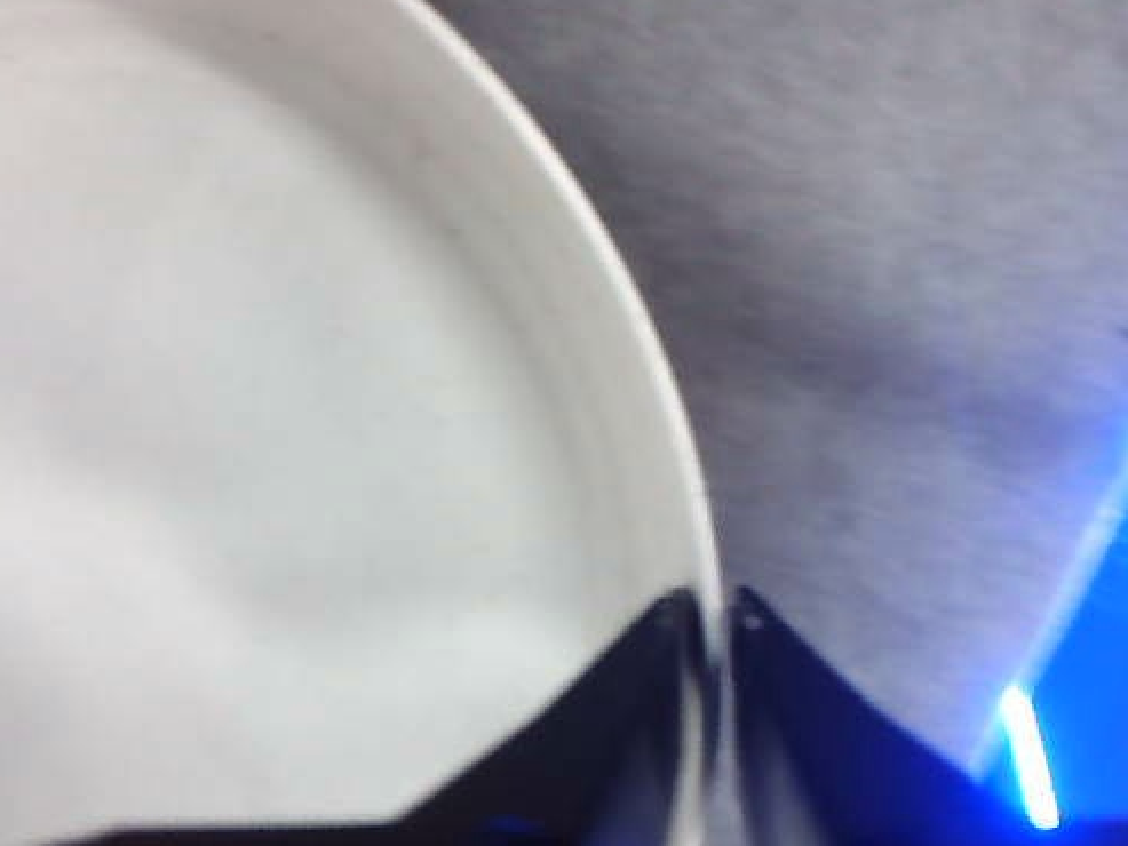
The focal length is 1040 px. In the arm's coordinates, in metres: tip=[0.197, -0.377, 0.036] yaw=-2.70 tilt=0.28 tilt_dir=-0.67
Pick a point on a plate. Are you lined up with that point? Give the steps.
Plate: pixel (332, 456)
Spot straight below the gripper: (707, 623)
Error right in the picture ≈ -0.060 m
Error up in the picture ≈ 0.018 m
Picture right, in the arm's axes = (cos(yaw), sin(yaw)) = (cos(-2.70), sin(-2.70)) = (-0.904, -0.427)
Picture up, in the arm's axes = (-sin(yaw), cos(yaw)) = (0.427, -0.904)
Move = error right × picture right + error up × picture up = -0.060 × (-0.904, -0.427) + 0.018 × (0.427, -0.904) = (0.062, 0.009) m
Goal = tip + move = (0.197, -0.377) + (0.062, 0.009) = (0.259, -0.368) m
Length of the move = √(0.062² + 0.009²) = 0.063 m
Lined up (within 0.02 m)? 0.063 ≥ 0.02, so no
